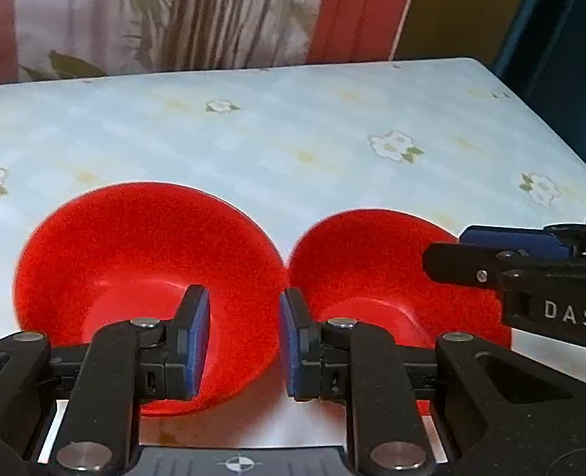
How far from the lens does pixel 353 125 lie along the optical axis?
43.0 centimetres

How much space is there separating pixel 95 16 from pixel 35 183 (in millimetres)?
204

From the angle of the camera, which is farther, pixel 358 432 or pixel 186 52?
pixel 186 52

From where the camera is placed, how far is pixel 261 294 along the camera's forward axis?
0.246 m

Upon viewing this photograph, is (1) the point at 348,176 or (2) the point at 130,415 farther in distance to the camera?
(1) the point at 348,176

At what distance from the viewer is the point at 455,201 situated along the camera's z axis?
0.391m

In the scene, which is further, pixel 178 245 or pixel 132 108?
pixel 132 108

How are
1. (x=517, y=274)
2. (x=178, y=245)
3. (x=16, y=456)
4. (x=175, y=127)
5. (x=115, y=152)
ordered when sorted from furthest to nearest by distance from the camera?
1. (x=175, y=127)
2. (x=115, y=152)
3. (x=178, y=245)
4. (x=517, y=274)
5. (x=16, y=456)

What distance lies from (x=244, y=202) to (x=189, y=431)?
15.7 centimetres

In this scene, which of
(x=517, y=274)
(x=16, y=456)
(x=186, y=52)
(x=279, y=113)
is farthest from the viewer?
(x=186, y=52)

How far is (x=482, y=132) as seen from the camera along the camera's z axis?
0.472m

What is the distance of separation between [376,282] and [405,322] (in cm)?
2.9

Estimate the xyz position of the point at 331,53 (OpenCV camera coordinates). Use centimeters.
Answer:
(4.2, -19.0, 53.3)

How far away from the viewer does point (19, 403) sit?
0.074m

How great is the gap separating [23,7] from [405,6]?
15.16 inches

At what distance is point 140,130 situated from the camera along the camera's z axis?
364 millimetres

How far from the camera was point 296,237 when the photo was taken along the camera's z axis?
13.01 inches

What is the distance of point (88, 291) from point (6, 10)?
0.301 m

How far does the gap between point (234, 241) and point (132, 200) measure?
54mm

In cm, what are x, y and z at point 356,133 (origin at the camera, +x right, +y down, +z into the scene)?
(5.1, -8.2, 42.1)

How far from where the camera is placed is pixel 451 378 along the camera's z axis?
0.089 metres

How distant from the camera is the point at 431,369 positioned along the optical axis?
3.86 inches

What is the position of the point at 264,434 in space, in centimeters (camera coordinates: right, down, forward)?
(-1.2, 9.4, 24.3)
